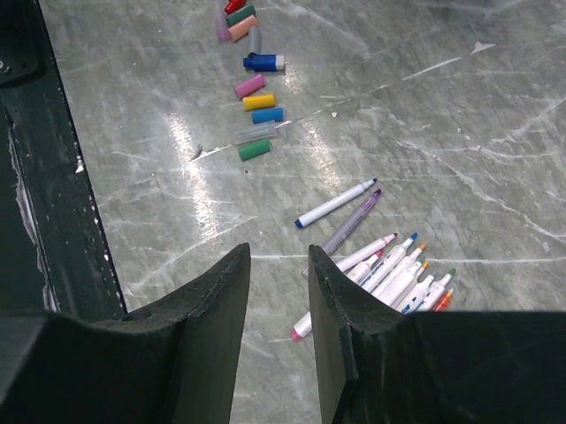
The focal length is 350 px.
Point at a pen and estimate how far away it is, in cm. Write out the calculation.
Pixel: (356, 190)
Edge pixels: (296, 224), (376, 179)
Apparent size = √((376 − 296)² + (224 − 179)²) = 92 px
Real size ≈ 8.7 cm
Depth = focal length × real size ÷ apparent size = 350 × 8.7 ÷ 92 = 33.1 cm
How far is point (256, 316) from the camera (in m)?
0.322
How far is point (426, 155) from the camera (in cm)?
33.2
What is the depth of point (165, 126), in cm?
35.4
